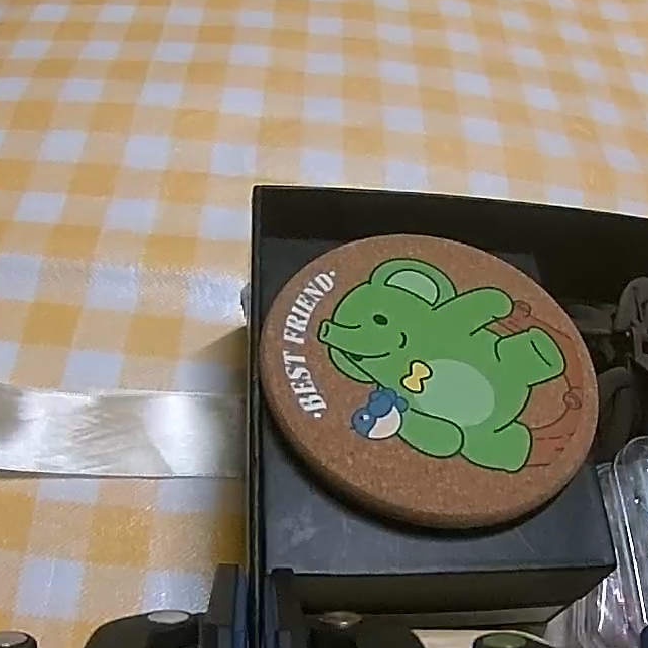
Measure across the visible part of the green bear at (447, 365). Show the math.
Physical size ≈ 6.1 cm
Opposite edges: (325, 319), (529, 396)
Size in the image = √((529 - 325)² + (396 - 319)²) = 218 px
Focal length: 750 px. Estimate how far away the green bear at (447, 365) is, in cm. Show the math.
Depth = focal length · physical size / size in the image = 750 · 6.1 / 218 = 21.0 cm
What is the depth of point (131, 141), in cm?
32.2
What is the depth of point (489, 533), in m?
0.18
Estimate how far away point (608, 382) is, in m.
0.23
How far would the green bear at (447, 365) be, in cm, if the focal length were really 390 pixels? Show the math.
Depth = focal length · physical size / size in the image = 390 · 6.1 / 218 = 10.9 cm
